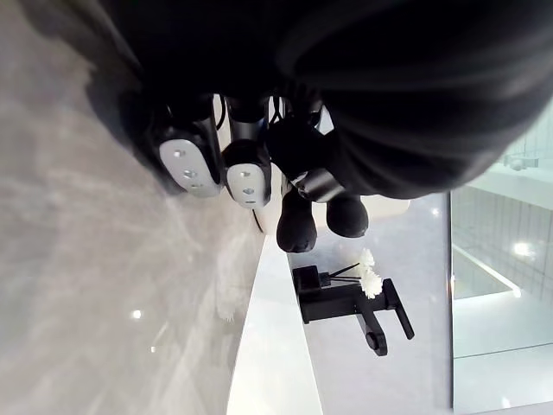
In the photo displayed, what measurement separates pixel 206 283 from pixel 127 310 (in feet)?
0.164

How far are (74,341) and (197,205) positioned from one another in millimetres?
73

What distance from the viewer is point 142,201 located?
91 mm

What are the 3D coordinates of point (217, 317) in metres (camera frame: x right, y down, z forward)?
(-0.040, 0.060, 0.157)

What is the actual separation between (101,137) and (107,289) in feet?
0.157

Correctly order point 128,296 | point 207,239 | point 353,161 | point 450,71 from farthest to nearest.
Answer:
1. point 207,239
2. point 128,296
3. point 353,161
4. point 450,71

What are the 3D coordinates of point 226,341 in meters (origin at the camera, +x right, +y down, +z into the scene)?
(-0.039, 0.083, 0.177)

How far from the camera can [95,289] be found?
8.0 centimetres

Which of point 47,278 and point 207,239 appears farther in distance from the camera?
point 207,239

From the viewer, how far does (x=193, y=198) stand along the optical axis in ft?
0.409

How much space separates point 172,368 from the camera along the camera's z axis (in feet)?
0.363

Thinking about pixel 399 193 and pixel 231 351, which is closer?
pixel 399 193

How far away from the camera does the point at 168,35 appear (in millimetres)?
60

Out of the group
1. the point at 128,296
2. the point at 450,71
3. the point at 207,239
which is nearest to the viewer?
the point at 450,71

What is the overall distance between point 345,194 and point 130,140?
0.230ft

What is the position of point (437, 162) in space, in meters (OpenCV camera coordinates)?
(0.032, -0.011, 0.054)

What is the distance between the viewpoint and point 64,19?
63mm

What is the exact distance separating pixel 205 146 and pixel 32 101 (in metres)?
0.044

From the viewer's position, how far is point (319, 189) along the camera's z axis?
8.3 cm

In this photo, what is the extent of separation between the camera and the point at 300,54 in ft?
0.159

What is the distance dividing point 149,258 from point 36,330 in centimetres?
3.9

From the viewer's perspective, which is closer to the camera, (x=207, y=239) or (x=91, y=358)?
(x=91, y=358)

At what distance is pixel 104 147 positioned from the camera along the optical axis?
0.241ft
